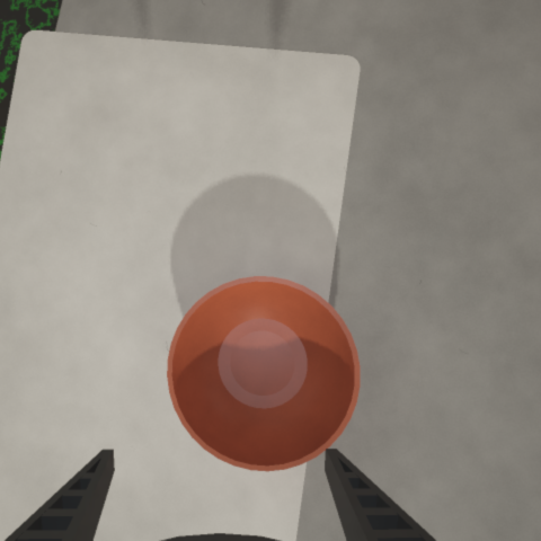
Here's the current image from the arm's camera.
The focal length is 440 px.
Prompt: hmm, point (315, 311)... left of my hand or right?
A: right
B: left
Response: A: right

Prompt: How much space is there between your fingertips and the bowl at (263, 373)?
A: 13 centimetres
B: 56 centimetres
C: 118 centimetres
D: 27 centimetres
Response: A: 13 centimetres

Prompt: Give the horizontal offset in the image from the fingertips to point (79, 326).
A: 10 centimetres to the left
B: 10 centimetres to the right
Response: A: 10 centimetres to the left

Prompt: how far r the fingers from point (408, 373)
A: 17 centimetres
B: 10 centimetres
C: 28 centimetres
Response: A: 17 centimetres

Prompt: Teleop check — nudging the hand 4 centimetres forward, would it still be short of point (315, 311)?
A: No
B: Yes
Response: B: Yes

